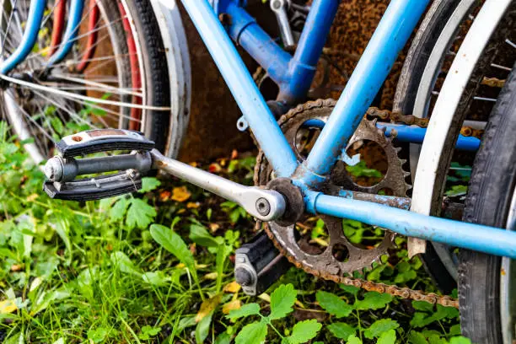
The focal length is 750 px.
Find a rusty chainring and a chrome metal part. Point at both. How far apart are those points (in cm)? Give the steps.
Rusty chainring: pixel (333, 224), depth ≈ 75.8 cm
Chrome metal part: pixel (225, 188), depth ≈ 73.8 cm
Offset across the image ≈ 11.5 cm
Depth offset = 75.8 - 73.8 = 2.0 cm
Straight-line distance = √(offset across the image² + depth offset²) = √(11.5² + 2.0²) = 11.7 cm
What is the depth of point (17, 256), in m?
0.933
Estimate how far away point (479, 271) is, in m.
0.630
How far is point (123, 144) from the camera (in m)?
0.761
